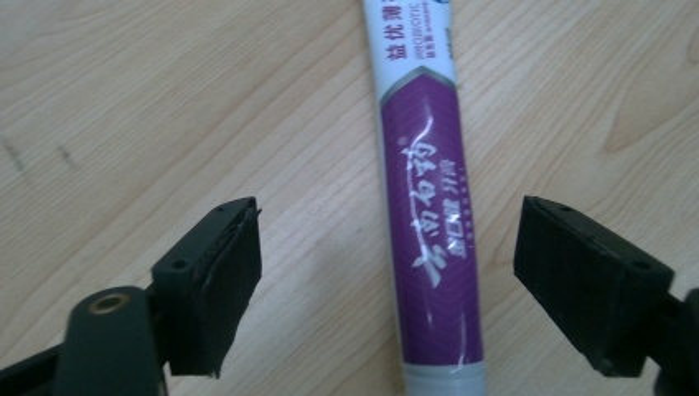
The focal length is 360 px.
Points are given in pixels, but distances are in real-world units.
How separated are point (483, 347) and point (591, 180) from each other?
0.274 ft

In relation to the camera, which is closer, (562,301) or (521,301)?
(562,301)

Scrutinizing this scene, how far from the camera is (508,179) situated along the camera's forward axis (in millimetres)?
154

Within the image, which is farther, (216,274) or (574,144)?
(574,144)

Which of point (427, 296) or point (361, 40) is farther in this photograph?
point (361, 40)

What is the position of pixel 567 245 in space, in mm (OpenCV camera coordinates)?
(48, 10, 79)

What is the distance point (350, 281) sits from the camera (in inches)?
5.97

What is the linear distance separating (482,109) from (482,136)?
0.49 inches

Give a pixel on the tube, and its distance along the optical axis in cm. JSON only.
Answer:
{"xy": [429, 215], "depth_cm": 13.3}

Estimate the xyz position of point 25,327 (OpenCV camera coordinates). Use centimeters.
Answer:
(-14.5, 5.8, 15.9)

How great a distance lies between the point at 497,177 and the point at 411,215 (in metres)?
0.048

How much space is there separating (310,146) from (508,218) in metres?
0.092

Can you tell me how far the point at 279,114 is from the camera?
0.550 feet

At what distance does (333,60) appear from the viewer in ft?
0.559

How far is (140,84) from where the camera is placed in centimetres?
17.6

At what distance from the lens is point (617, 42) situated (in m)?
0.161

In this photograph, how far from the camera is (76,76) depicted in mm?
180

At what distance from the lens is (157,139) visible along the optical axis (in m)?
0.170
